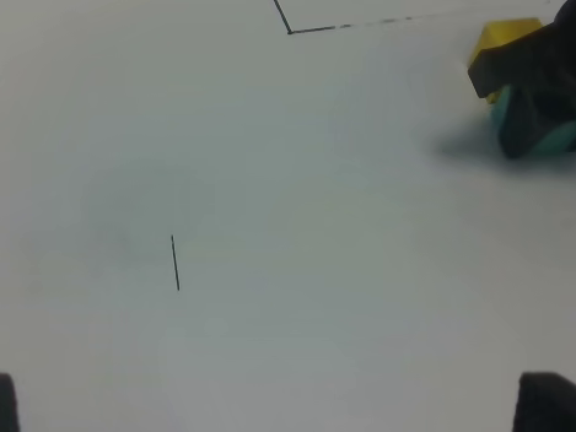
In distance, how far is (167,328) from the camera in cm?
39.1

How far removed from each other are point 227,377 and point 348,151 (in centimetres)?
17.3

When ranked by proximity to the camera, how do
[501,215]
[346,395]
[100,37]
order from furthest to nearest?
[100,37], [501,215], [346,395]

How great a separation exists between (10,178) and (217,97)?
143mm

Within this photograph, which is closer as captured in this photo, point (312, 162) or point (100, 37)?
point (312, 162)

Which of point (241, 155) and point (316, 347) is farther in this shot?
point (241, 155)

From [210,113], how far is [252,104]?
0.029 meters

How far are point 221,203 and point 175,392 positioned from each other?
121 millimetres

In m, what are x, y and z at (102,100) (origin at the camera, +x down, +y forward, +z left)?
(-0.076, 0.480, 0.121)

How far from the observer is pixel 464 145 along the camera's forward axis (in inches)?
19.41

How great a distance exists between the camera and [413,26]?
0.557 metres

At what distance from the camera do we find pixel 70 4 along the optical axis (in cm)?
53.1

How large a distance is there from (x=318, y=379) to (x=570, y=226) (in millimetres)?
190

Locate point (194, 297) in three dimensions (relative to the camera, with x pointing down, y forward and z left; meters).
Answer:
(0.045, 0.404, 0.051)

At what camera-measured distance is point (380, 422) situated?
0.375m

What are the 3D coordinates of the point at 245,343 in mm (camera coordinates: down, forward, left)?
(67, 392, 23)

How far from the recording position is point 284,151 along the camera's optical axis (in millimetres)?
472

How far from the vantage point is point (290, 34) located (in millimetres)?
538

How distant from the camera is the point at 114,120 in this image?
47.2 centimetres

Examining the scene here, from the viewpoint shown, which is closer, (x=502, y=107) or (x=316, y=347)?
(x=316, y=347)

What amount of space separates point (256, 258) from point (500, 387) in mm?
313

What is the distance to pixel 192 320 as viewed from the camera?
396mm

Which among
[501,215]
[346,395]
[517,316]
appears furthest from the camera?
[501,215]
